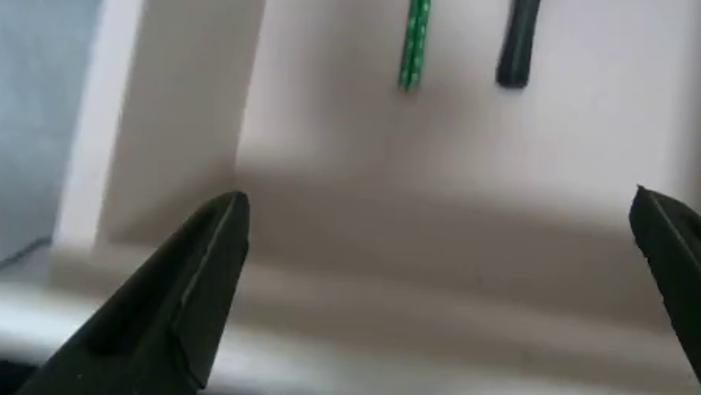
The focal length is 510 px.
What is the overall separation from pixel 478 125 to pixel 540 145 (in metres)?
0.047

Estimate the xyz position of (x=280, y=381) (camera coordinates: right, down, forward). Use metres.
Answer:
(-0.027, 0.072, 0.201)

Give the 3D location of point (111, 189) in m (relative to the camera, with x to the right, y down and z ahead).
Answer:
(-0.106, -0.003, 0.240)

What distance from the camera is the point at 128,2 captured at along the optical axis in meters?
0.242

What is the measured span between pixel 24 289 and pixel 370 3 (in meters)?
0.283

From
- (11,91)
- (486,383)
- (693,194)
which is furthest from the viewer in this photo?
(11,91)

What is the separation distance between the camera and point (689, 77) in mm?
348

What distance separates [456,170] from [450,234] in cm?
4.6

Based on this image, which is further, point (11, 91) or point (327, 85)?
point (11, 91)

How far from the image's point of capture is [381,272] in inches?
14.06

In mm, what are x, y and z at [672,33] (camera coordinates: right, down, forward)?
(236, -121, 353)

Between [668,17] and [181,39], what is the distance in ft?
1.094

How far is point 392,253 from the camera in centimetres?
35.8

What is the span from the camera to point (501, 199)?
35.4cm

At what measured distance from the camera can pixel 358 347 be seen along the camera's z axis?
0.669 feet

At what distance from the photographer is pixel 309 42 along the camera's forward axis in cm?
38.2

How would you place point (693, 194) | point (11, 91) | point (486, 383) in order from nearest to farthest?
point (486, 383)
point (693, 194)
point (11, 91)

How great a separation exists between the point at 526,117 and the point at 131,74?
0.254 metres

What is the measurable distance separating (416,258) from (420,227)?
22 millimetres

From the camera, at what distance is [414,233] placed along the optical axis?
358 millimetres

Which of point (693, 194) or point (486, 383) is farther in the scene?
point (693, 194)

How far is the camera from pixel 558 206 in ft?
1.145
